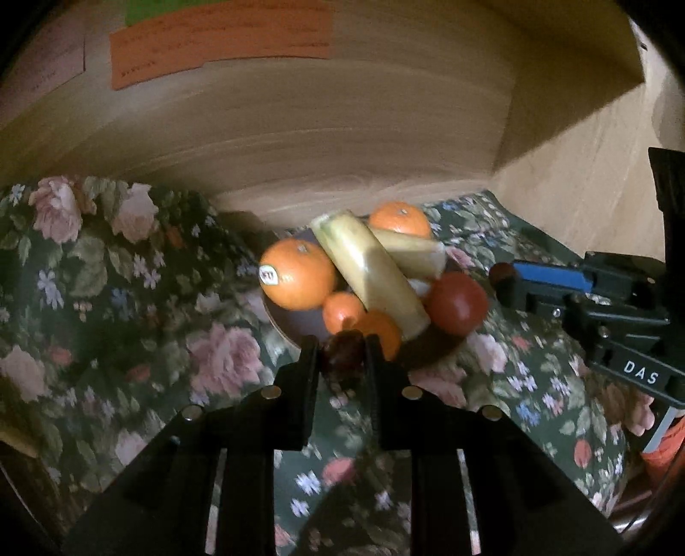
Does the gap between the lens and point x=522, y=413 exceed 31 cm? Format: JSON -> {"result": false}
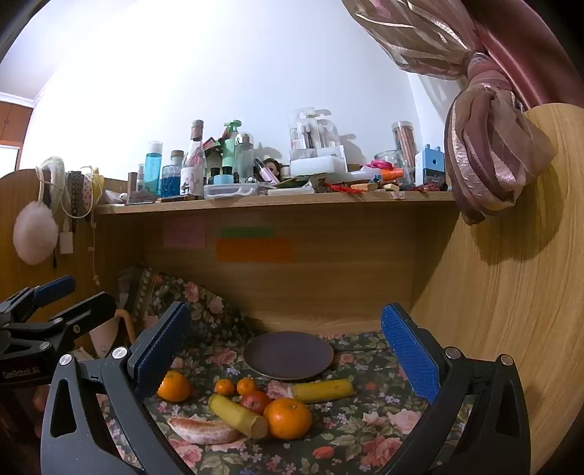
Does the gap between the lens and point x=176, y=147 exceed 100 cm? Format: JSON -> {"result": false}
